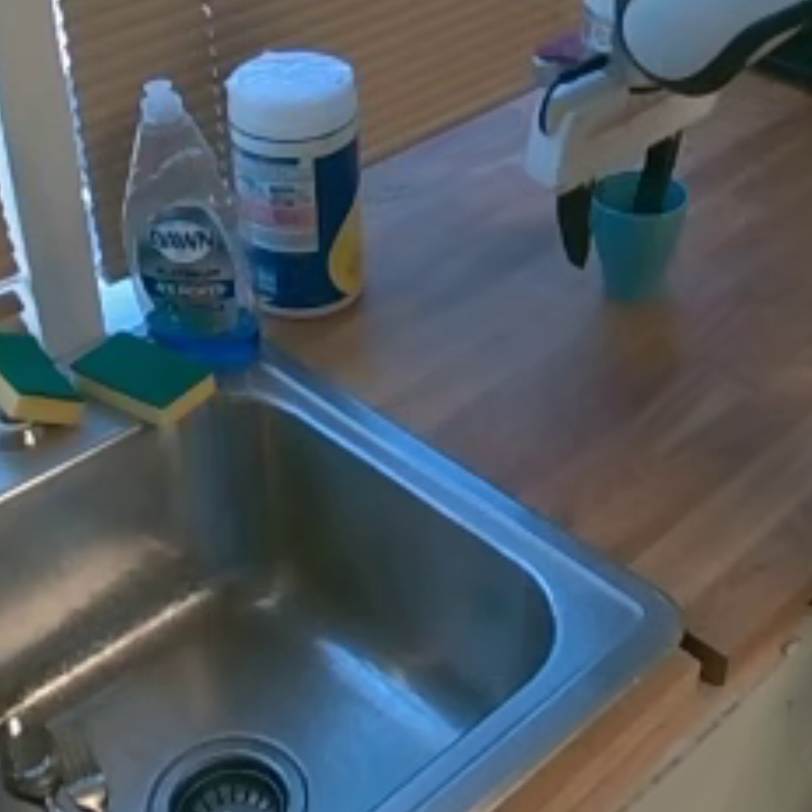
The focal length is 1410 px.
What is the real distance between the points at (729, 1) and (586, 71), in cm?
18.5
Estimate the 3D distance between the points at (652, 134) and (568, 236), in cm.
10.5
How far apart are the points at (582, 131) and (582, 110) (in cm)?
1.9
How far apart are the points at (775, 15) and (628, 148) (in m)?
0.259
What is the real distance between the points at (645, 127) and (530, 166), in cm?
10.4
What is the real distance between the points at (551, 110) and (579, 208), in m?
0.109
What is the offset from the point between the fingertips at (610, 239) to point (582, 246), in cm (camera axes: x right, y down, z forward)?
-2.9, 0.5, -4.8
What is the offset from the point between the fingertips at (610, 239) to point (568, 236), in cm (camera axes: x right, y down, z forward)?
-4.0, -0.3, -4.1
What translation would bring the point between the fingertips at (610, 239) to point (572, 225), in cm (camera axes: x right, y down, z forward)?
-3.8, -1.2, -5.3
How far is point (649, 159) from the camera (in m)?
1.163
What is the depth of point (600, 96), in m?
1.034
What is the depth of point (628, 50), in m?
0.912
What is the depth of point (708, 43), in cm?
87.5
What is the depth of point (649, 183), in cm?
117.5
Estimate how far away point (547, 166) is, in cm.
104.5
